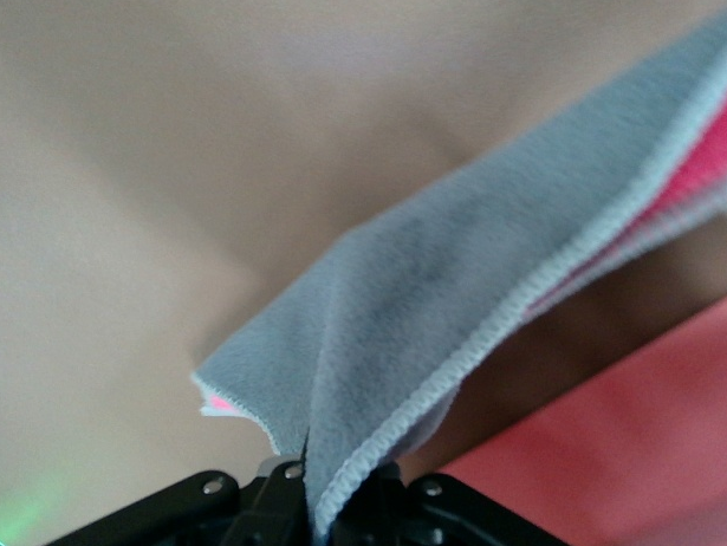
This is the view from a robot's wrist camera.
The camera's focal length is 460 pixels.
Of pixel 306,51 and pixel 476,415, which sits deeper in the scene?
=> Pixel 476,415.
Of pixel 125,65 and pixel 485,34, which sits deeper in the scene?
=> Pixel 125,65.
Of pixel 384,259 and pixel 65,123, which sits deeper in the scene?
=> Pixel 65,123.
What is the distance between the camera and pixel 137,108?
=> Approx. 201 mm.
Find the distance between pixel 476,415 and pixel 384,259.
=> Approx. 123 mm.
